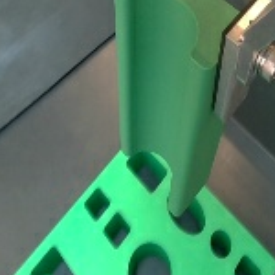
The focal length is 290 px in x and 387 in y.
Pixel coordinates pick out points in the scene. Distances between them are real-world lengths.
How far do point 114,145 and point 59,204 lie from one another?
4.31 inches

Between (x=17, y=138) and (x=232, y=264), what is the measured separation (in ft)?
1.238

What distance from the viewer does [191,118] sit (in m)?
0.132

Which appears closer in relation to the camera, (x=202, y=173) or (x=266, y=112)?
(x=202, y=173)

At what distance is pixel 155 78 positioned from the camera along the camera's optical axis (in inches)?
6.46

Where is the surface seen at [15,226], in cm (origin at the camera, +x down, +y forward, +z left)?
(9.8, 44.5, 18.0)

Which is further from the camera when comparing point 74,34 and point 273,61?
point 74,34

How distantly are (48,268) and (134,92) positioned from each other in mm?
289

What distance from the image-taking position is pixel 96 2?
570 millimetres

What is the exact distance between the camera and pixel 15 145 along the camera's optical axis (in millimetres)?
503

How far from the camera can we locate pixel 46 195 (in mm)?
461

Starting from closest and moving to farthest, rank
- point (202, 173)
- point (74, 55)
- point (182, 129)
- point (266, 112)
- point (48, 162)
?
1. point (182, 129)
2. point (202, 173)
3. point (266, 112)
4. point (48, 162)
5. point (74, 55)

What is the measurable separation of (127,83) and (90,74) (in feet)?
1.315

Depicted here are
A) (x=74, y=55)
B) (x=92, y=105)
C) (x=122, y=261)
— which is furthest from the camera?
(x=74, y=55)

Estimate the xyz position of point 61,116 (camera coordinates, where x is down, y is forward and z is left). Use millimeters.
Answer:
(-29, 520, 134)

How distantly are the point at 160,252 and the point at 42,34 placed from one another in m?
0.360

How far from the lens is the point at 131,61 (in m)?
0.158

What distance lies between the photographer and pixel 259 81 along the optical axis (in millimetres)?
404

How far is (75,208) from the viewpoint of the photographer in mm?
395

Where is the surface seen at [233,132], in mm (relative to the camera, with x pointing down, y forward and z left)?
(-6, 474, -163)

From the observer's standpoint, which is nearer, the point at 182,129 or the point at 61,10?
the point at 182,129

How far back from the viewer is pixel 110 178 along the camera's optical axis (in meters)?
0.407

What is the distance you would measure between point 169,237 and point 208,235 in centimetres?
4.9
